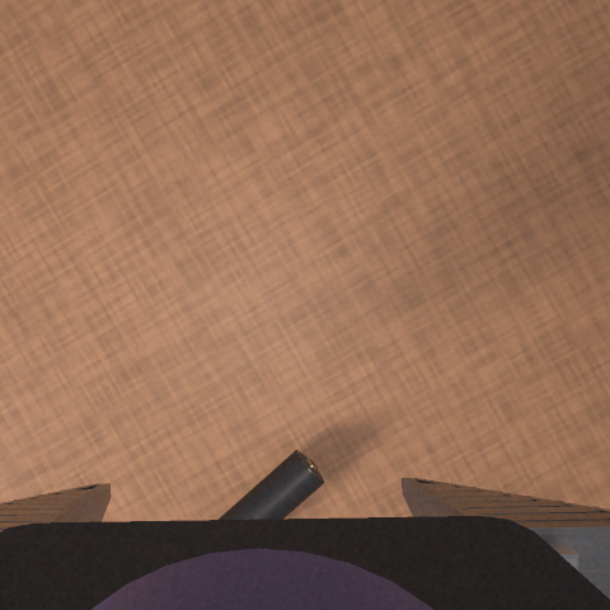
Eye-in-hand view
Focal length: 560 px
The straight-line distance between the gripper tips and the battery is 3 cm.
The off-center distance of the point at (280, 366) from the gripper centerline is 1 cm right.
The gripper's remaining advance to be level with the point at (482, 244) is 4 cm.
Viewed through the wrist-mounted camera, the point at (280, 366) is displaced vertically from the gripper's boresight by 3 cm up.
